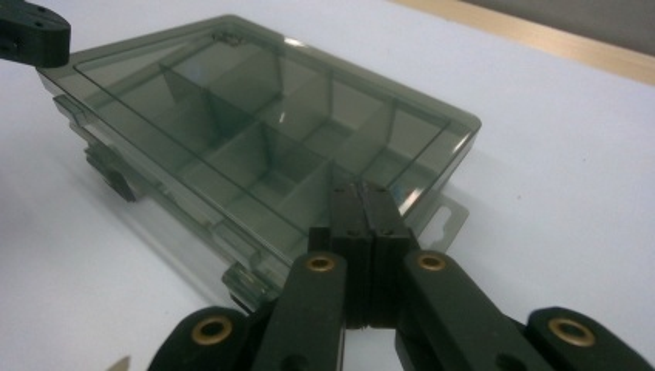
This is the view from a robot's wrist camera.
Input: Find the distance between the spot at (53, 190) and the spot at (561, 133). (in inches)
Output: 13.7 inches
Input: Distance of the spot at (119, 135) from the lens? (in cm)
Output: 17.1 centimetres
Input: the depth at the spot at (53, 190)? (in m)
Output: 0.212 metres
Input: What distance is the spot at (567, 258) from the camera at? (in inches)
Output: 7.2 inches
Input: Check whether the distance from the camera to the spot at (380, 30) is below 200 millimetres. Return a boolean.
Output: false
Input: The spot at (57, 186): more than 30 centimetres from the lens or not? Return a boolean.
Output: false
